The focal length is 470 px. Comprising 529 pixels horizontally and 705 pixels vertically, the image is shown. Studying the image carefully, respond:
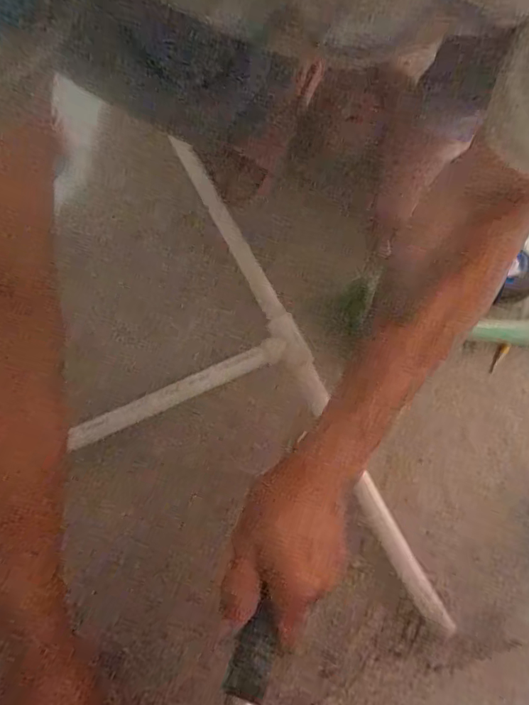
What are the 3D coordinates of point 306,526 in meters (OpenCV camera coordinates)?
(0.027, 0.111, 0.299)

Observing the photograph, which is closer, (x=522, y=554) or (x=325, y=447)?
(x=325, y=447)

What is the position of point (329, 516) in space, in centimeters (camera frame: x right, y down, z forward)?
(4.2, 10.6, 30.4)

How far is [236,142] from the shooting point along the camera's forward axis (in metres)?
0.534

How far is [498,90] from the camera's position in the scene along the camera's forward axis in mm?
250

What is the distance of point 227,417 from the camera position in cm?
46.0

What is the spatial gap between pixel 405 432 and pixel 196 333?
0.788 feet

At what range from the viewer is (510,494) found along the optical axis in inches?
18.04

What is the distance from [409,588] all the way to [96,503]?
29.2cm

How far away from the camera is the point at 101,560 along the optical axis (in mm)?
421

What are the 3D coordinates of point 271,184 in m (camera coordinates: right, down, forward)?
(0.008, -0.196, 0.541)

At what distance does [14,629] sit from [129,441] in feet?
0.548

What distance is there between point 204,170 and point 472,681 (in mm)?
525

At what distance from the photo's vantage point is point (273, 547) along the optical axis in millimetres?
299

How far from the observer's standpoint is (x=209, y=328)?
1.660 feet

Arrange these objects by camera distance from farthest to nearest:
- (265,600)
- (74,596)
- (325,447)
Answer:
(74,596) → (325,447) → (265,600)

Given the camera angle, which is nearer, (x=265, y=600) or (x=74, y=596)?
(x=265, y=600)

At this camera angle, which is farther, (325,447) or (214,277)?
(214,277)

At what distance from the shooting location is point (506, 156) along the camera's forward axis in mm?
253

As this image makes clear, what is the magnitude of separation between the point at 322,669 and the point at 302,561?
182 millimetres

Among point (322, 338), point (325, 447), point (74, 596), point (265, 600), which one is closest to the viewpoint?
point (265, 600)

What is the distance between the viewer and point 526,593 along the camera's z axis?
1.345ft

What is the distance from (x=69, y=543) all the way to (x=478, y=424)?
0.409 metres
